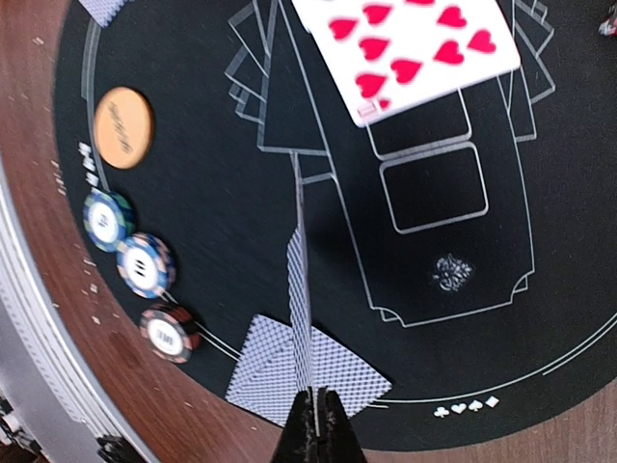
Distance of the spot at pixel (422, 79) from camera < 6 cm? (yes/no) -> No.
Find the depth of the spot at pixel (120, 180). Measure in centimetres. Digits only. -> 18.2
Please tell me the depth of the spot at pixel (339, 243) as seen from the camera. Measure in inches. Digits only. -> 6.2
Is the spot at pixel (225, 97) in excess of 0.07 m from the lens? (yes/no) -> Yes.
